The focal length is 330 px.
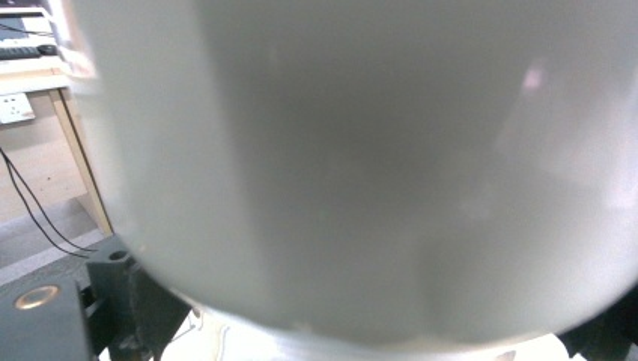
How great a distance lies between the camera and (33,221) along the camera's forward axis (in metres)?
1.383

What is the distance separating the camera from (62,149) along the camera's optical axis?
50.74 inches

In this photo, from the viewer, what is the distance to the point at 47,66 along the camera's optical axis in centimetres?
115.2

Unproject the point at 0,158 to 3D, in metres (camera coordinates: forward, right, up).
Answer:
(1.155, -1.133, 0.079)

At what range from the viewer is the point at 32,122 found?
1.180m

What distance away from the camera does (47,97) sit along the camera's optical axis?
3.871 ft

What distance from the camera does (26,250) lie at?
141.6 centimetres

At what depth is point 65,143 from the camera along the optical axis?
128.9cm

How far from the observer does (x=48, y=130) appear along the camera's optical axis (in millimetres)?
1227

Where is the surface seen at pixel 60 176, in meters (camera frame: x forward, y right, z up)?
(1.327, -1.059, 0.017)

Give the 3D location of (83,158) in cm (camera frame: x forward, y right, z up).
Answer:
(134.9, -98.1, 9.2)

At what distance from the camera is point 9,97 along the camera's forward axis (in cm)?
109.3
